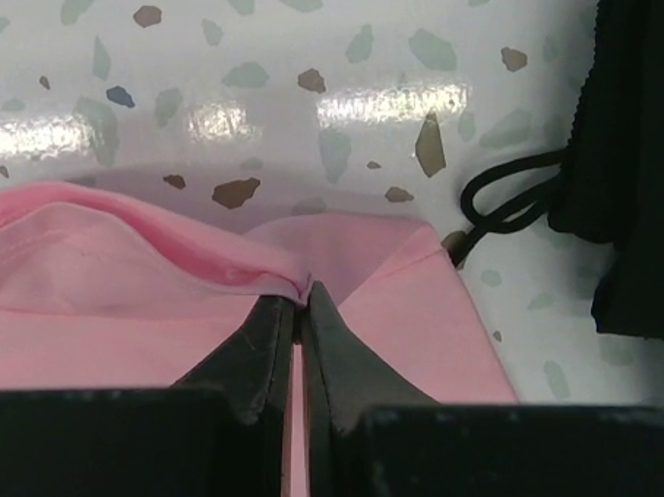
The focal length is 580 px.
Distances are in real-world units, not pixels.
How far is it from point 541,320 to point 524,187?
0.192 feet

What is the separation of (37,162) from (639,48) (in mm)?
218

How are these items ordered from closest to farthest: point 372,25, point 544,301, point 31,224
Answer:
point 31,224 → point 372,25 → point 544,301

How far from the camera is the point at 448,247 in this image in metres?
0.240

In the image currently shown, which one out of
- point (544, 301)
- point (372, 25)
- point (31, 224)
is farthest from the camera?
point (544, 301)

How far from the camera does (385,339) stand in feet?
0.733

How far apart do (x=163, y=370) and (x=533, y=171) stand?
16.8 cm

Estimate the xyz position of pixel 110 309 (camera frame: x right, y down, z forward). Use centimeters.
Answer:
(-8.3, 2.3, 21.2)

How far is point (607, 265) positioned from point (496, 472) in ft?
0.788

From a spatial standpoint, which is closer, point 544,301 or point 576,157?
point 576,157

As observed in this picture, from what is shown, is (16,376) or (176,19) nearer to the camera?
(176,19)

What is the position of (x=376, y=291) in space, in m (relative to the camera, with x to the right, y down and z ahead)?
(0.017, 0.016, 0.223)

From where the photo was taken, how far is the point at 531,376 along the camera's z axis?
10.07 inches

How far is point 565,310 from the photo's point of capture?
0.821 feet

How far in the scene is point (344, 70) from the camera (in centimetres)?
22.0

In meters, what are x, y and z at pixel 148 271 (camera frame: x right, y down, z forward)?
(-0.064, 0.008, 0.199)

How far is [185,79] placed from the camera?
0.704ft

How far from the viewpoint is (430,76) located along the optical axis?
22.3 centimetres

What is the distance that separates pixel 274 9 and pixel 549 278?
15.6 cm

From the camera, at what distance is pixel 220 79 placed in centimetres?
21.6

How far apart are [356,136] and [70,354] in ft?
0.471

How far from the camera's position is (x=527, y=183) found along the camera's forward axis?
0.767 feet

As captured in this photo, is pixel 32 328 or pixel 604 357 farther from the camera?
pixel 604 357
